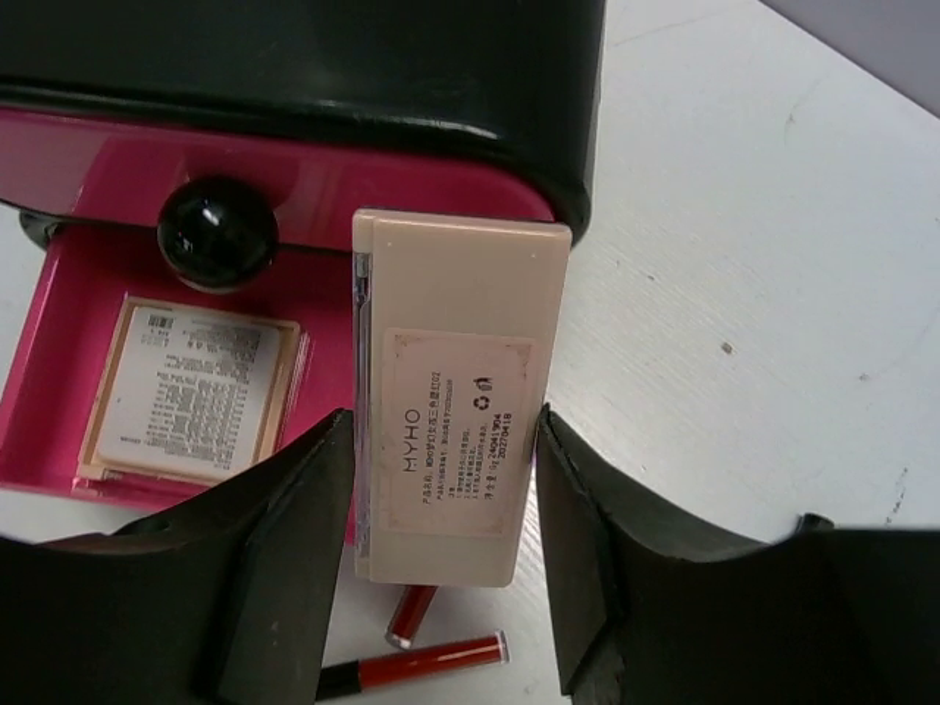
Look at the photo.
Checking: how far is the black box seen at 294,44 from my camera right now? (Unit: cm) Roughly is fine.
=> 13 cm.
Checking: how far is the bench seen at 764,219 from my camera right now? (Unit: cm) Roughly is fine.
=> 33 cm.
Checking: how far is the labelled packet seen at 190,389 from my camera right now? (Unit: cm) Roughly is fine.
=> 21 cm.
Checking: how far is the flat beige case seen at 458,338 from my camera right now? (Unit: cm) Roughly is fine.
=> 13 cm.
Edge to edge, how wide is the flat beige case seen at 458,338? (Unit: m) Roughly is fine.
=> 0.04 m.
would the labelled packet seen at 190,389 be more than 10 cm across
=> No.
